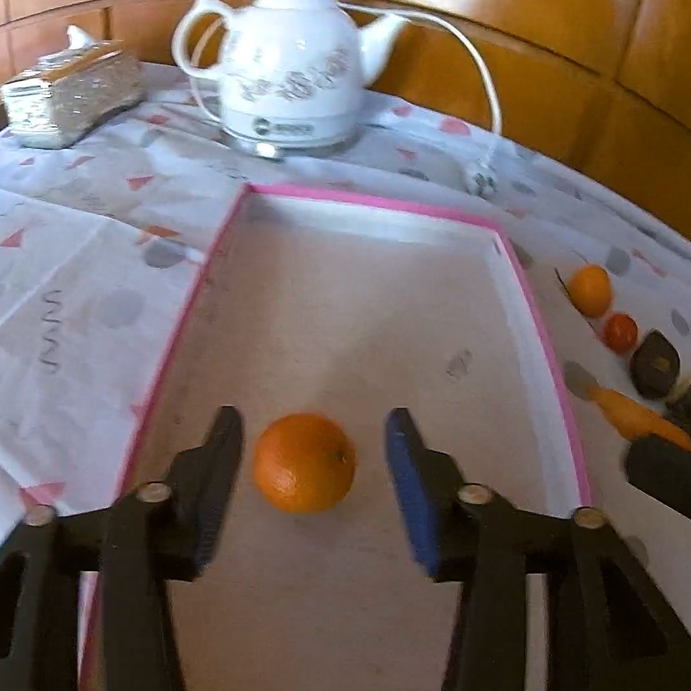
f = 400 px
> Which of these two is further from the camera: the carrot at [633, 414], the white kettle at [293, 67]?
white kettle
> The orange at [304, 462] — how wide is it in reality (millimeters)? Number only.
35
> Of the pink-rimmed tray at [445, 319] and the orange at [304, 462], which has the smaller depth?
orange
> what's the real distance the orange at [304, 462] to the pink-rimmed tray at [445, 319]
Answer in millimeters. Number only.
145
